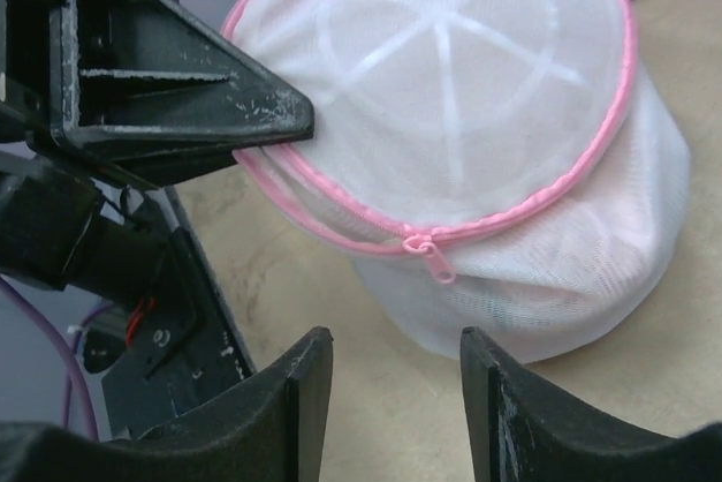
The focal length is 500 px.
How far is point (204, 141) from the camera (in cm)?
17.8
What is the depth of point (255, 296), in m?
0.378
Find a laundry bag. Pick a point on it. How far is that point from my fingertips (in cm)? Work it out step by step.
Where the fingertips would meet: pixel (395, 336), depth ≈ 15.0 cm
Laundry bag: pixel (487, 173), depth ≈ 18.3 cm
Forward = object depth - fingertip depth = 18.3 - 15.0 = 3.3 cm
Right of the fingertips ≈ 3.3 cm
Down from the fingertips ≈ -5.6 cm
Total distance = √(forward² + right² + down²) = √(3.3² + 3.3² + (-5.6)²) = 7.3 cm
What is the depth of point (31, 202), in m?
0.335
